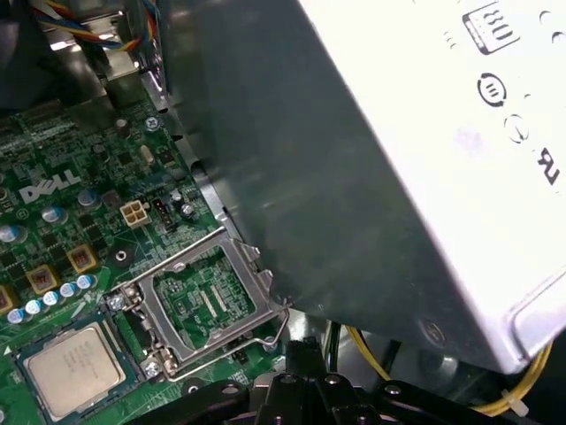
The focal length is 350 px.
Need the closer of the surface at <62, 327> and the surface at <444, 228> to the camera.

the surface at <444, 228>

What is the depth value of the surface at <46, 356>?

15.2 centimetres

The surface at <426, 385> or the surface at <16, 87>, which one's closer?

the surface at <16, 87>

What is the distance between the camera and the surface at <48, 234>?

16.5 centimetres

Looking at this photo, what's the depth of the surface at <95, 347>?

15.7 centimetres

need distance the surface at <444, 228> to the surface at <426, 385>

19.7 centimetres

